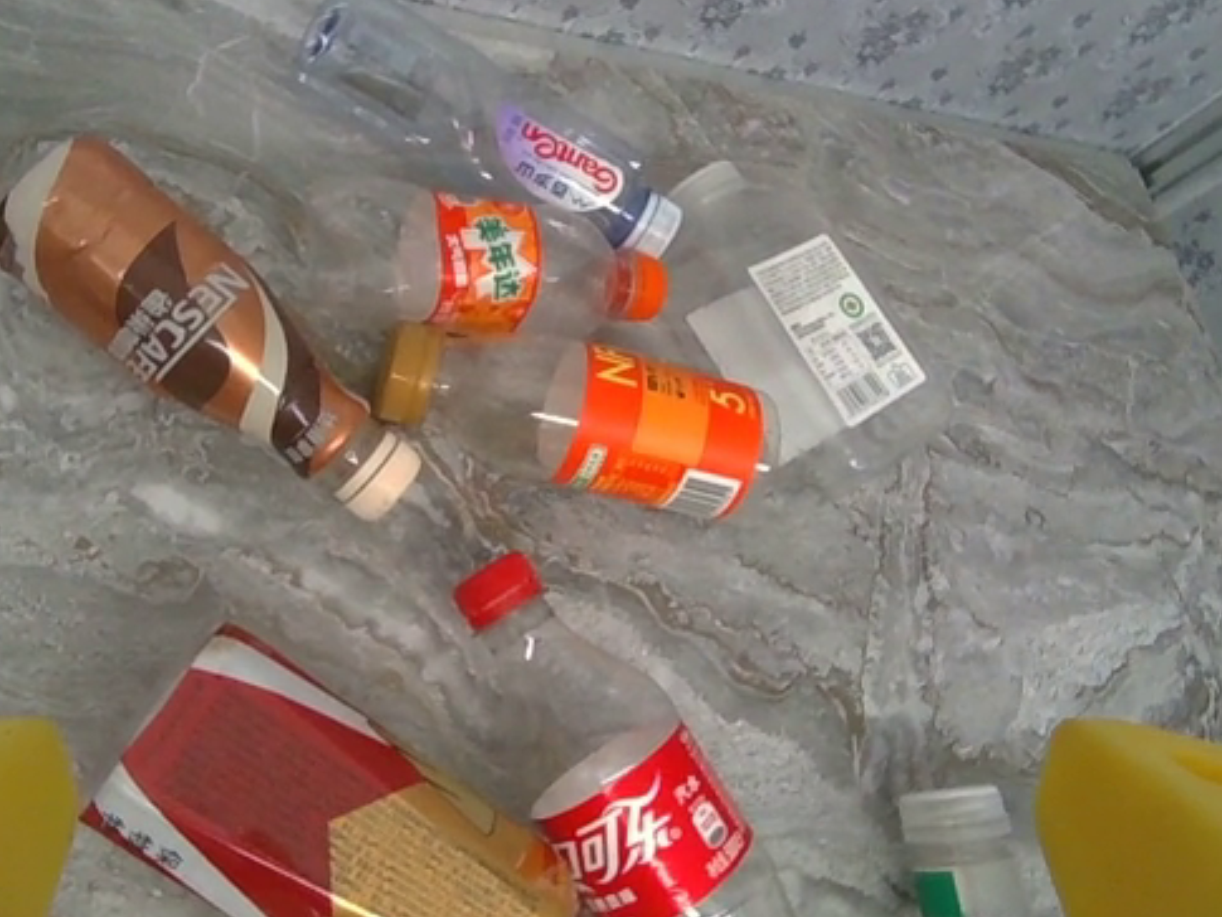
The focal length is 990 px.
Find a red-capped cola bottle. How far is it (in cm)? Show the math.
Pixel: (641, 820)
Opposite edges: (557, 848), (704, 761)
Size in pixels = sqrt((704 - 557)**2 + (848 - 761)**2) = 171 px
True size ~ 5.6 cm
Distance = focal length * true size / size in pixels = 990 * 5.6 / 171 = 32.4 cm
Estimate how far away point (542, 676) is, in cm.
37.8
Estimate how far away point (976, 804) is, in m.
0.389
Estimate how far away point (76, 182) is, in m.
0.318
